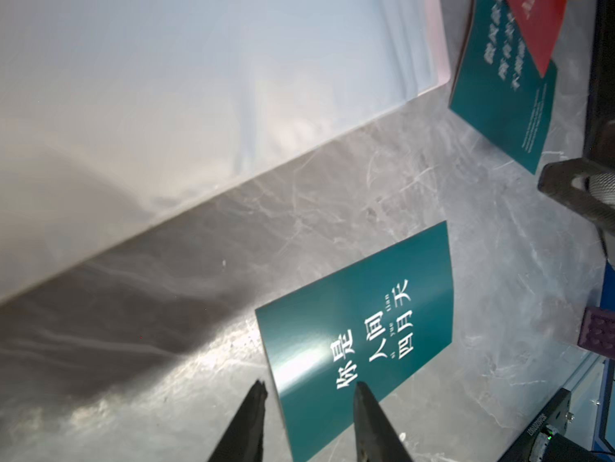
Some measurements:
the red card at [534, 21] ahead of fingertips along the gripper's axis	19.8cm
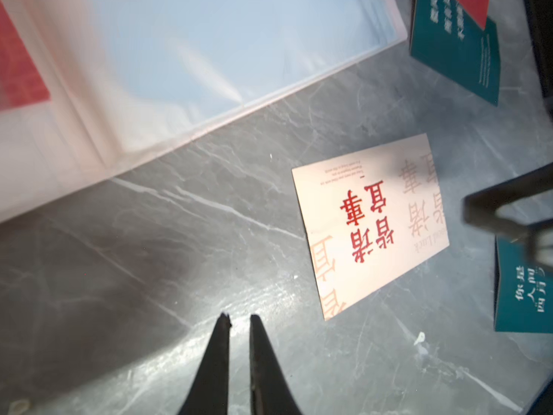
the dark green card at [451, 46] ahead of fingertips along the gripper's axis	20.3cm
